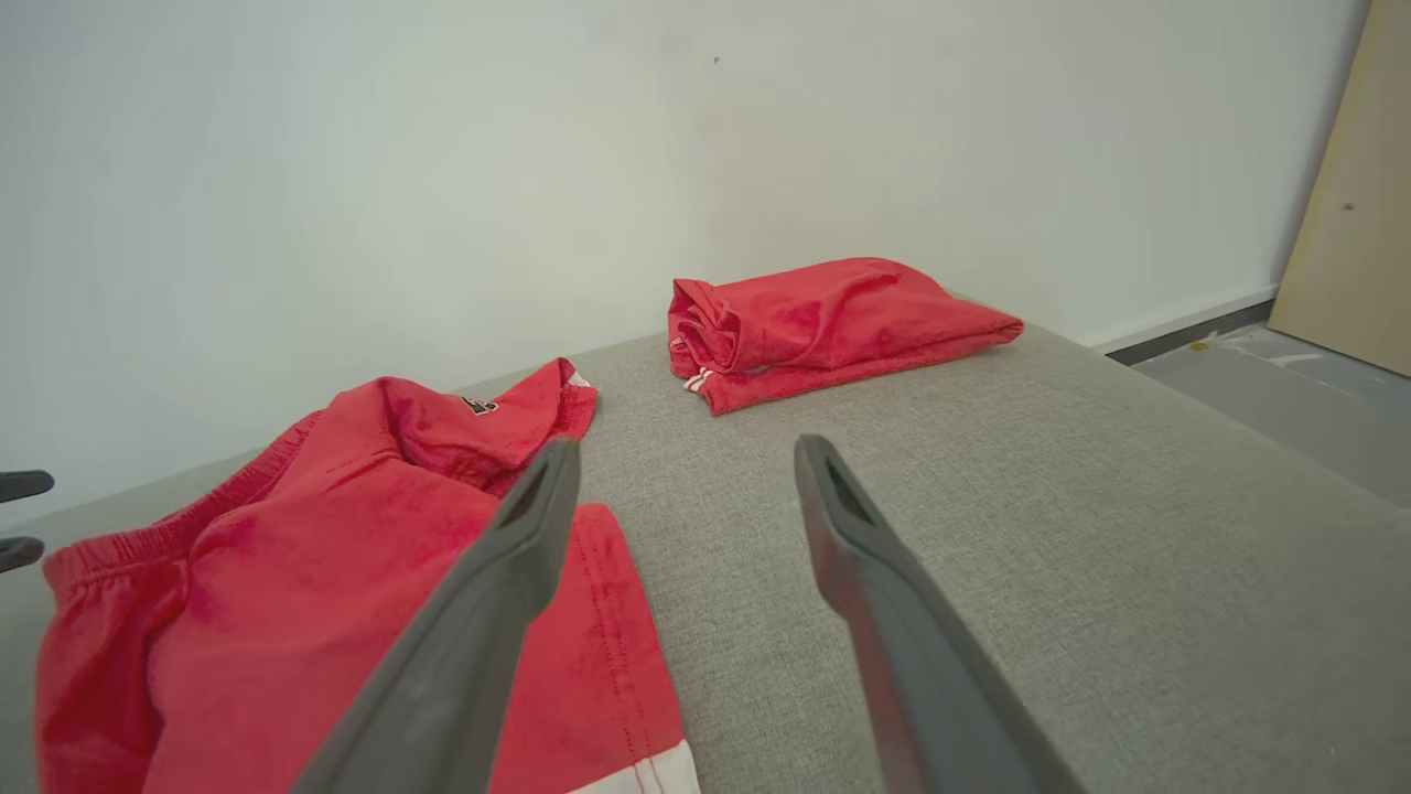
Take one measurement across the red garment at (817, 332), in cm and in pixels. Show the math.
Real span ≈ 21.5 cm
Edge pixels: (669, 350), (997, 311)
Span in pixels = √((997 − 669)² + (350 − 311)²) = 330 px
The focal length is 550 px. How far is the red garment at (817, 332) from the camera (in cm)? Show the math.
Distance from the camera = focal length × real span / span in pixels = 550 × 21.5 / 330 = 35.8 cm
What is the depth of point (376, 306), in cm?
55.3
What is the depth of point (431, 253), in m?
0.544
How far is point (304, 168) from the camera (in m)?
0.488
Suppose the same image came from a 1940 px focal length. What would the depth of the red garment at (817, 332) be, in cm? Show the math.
Distance from the camera = focal length × real span / span in pixels = 1940 × 21.5 / 330 = 126.4 cm
